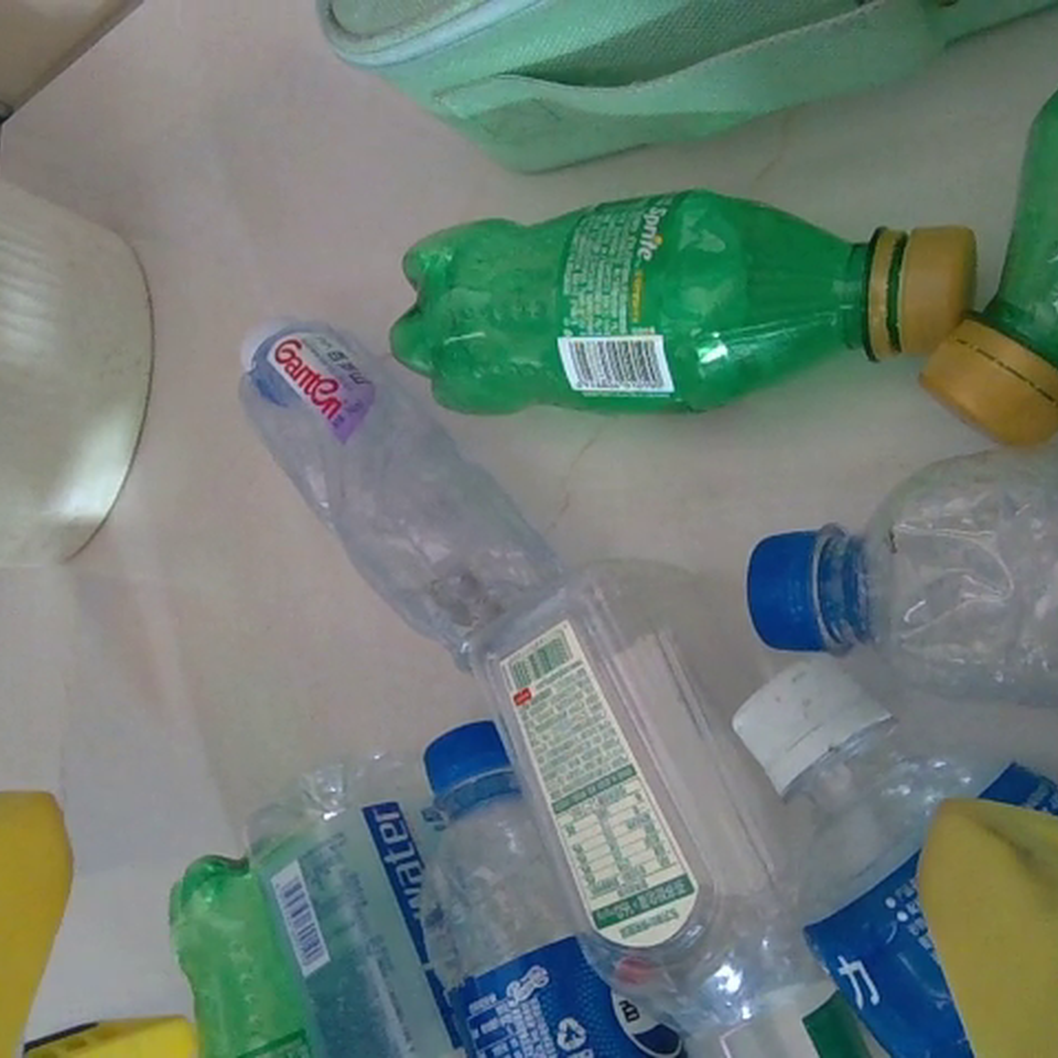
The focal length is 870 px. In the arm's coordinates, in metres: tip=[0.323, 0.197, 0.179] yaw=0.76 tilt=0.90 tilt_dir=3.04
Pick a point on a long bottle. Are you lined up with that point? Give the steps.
Long bottle: pixel (1019, 574)
Where the gripper would land, going straight down: (850, 758)
Offset right in the image ~ 0.037 m
Offset up in the image ~ 0.037 m
Image right, in the arm's axes = (cos(yaw), sin(yaw)) = (cos(0.76), sin(0.76)) = (0.725, 0.689)
Image up, in the arm's axes = (-sin(yaw), cos(yaw)) = (-0.689, 0.725)
Move = offset right * image right + offset up * image up = 0.037 * (0.725, 0.689) + 0.037 * (-0.689, 0.725) = (0.001, 0.052) m
Goal = tip + move = (0.323, 0.197) + (0.001, 0.052) = (0.324, 0.249) m
Distance to move = sqrt(0.001**2 + 0.052**2) = 0.052 m
Lined up (within 0.02 m)? 0.052 >= 0.02, so no
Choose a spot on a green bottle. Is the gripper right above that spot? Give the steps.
Green bottle: pixel (666, 303)
Where the gripper would land, going straight down: (850, 758)
Offset right in the image ~ -0.033 m
Offset up in the image ~ 0.109 m
Image right, in the arm's axes = (cos(yaw), sin(yaw)) = (cos(0.76), sin(0.76)) = (0.725, 0.689)
Image up, in the arm's axes = (-sin(yaw), cos(yaw)) = (-0.689, 0.725)
Move = offset right * image right + offset up * image up = -0.033 * (0.725, 0.689) + 0.109 * (-0.689, 0.725) = (-0.099, 0.056) m
Goal = tip + move = (0.323, 0.197) + (-0.099, 0.056) = (0.224, 0.253) m
Distance to move = sqrt((-0.099)**2 + 0.056**2) = 0.114 m
Lined up (within 0.02 m)? 0.114 >= 0.02, so no
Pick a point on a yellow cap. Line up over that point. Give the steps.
Yellow cap: pixel (984, 375)
Where the gripper would land, going straight down: (850, 758)
Offset right in the image ~ 0.033 m
Offset up in the image ~ 0.079 m
Image right, in the arm's axes = (cos(yaw), sin(yaw)) = (cos(0.76), sin(0.76)) = (0.725, 0.689)
Image up, in the arm's axes = (-sin(yaw), cos(yaw)) = (-0.689, 0.725)
Move = offset right * image right + offset up * image up = 0.033 * (0.725, 0.689) + 0.079 * (-0.689, 0.725) = (-0.031, 0.080) m
Goal = tip + move = (0.323, 0.197) + (-0.031, 0.080) = (0.292, 0.277) m
Distance to move = sqrt((-0.031)**2 + 0.080**2) = 0.086 m
Lined up before the move (within 0.02 m)? 0.086 >= 0.02, so no
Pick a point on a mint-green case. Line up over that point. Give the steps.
Mint-green case: pixel (554, 82)
Where the gripper would land, going straight down: (850, 758)
Offset right in the image ~ -0.064 m
Offset up in the image ~ 0.182 m
Image right, in the arm's axes = (cos(yaw), sin(yaw)) = (cos(0.76), sin(0.76)) = (0.725, 0.689)
Image up, in the arm's axes = (-sin(yaw), cos(yaw)) = (-0.689, 0.725)
Move = offset right * image right + offset up * image up = -0.064 * (0.725, 0.689) + 0.182 * (-0.689, 0.725) = (-0.172, 0.088) m
Goal = tip + move = (0.323, 0.197) + (-0.172, 0.088) = (0.151, 0.285) m
Distance to move = sqrt((-0.172)**2 + 0.088**2) = 0.193 m
Lined up before the move (within 0.02 m)? 0.193 >= 0.02, so no
